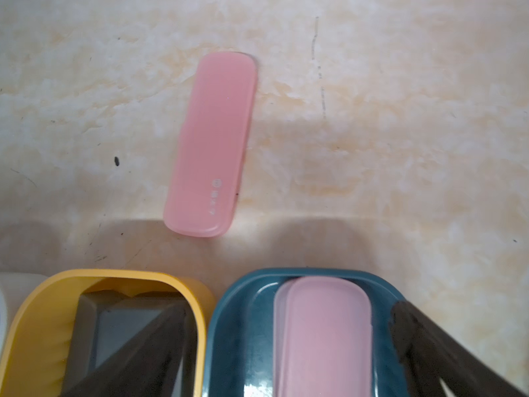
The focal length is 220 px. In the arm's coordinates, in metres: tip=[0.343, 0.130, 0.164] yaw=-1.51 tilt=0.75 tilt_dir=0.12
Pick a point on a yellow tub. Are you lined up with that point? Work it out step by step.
Yellow tub: pixel (35, 295)
Where the gripper would land if it went straight down: (298, 293)
Offset right in the picture ≈ -0.225 m
Offset up in the picture ≈ -0.002 m
Picture right, in the arm's axes = (cos(yaw), sin(yaw)) = (cos(-1.51), sin(-1.51)) = (0.061, -0.998)
Picture up, in the arm's axes = (-sin(yaw), cos(yaw)) = (0.998, 0.061)
Move = offset right × picture right + offset up × picture up = -0.225 × (0.061, -0.998) + (-0.002) × (0.998, 0.061) = (-0.016, 0.224) m
Target = tip + move = (0.343, 0.130) + (-0.016, 0.224) = (0.327, 0.354) m
Distance to move = √((-0.016)² + 0.224²) = 0.225 m
Lined up (within 0.02 m)? 0.225 ≥ 0.02, so no
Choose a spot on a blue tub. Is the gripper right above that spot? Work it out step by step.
Blue tub: pixel (241, 285)
Where the gripper would land if it went straight down: (298, 293)
Offset right in the picture ≈ -0.046 m
Offset up in the picture ≈ 0.008 m
Picture right, in the arm's axes = (cos(yaw), sin(yaw)) = (cos(-1.51), sin(-1.51)) = (0.061, -0.998)
Picture up, in the arm's axes = (-sin(yaw), cos(yaw)) = (0.998, 0.061)
Move = offset right × picture right + offset up × picture up = -0.046 × (0.061, -0.998) + 0.008 × (0.998, 0.061) = (0.005, 0.046) m
Target = tip + move = (0.343, 0.130) + (0.005, 0.046) = (0.348, 0.176) m
Distance to move = √(0.005² + 0.046²) = 0.046 m
Lined up (within 0.02 m)? 0.046 ≥ 0.02, so no
